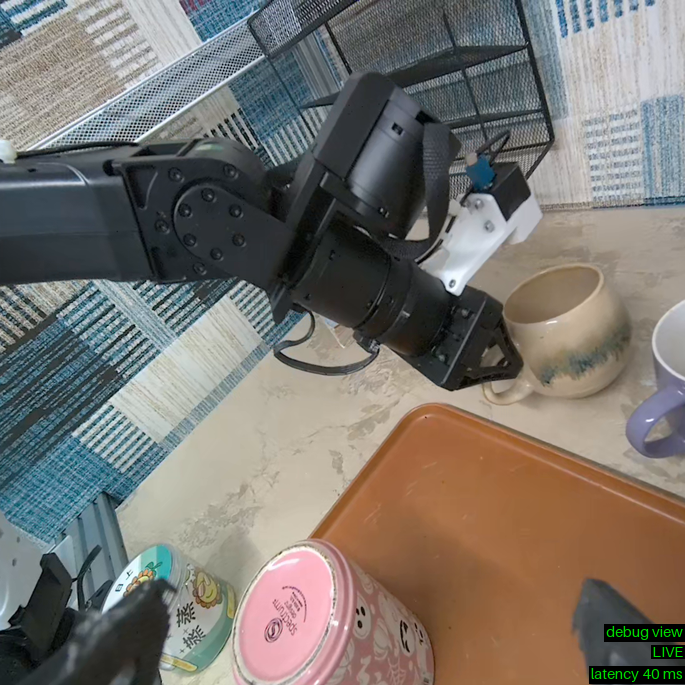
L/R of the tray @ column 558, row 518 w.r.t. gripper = right
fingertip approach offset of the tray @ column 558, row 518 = 17.4cm
